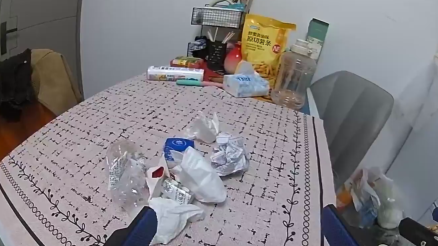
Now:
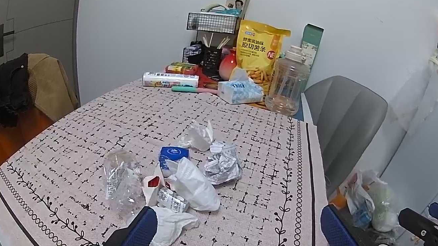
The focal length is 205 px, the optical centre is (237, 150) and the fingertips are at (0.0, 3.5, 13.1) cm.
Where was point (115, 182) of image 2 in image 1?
[118, 171]
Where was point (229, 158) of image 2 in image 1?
[236, 149]
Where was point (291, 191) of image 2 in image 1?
[299, 184]
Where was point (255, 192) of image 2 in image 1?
[263, 185]
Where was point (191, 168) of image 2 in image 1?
[196, 158]
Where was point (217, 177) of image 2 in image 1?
[224, 168]
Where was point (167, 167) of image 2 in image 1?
[171, 158]
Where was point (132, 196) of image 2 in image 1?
[135, 187]
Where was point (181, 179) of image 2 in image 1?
[186, 169]
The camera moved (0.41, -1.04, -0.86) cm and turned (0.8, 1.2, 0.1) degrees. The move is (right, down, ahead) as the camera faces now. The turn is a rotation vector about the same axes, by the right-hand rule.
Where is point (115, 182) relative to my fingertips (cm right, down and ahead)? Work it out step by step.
Match in image 1: (118, 171)
Lens distortion: too large to triangulate
Depth ≈ 22.6 cm
Right of the camera ≈ -15.6 cm
Down from the camera ≈ 4.0 cm
Offset = (right, down, depth) − fingertips = (-15.6, 4.0, 22.6) − (0.0, 3.5, 13.1) = (-15.6, 0.5, 9.5) cm
Between the fingers? no
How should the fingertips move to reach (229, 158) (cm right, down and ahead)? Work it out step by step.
Match in image 1: (236, 149)
Lens distortion: small
Without the rotation = (236, 149) rotated by (-0.8, -1.2, -0.1) degrees = (232, 152)
Shift in y = 152 − 158 = -6 px, too small to triangulate
Depth ≈ 33.0 cm
Right of the camera = (x − centre x) × depth ÷ focal length = (229 − 237) × 33.0 ÷ 205 = -1.3 cm
Down from the camera = (y − centre y) × depth ÷ focal length = (158 − 150) × 33.0 ÷ 205 = 1.3 cm
Offset = (right, down, depth) − fingertips = (-1.3, 1.3, 33.0) − (0.0, 3.5, 13.1) = (-1.3, -2.2, 19.9) cm
Between the fingers? no
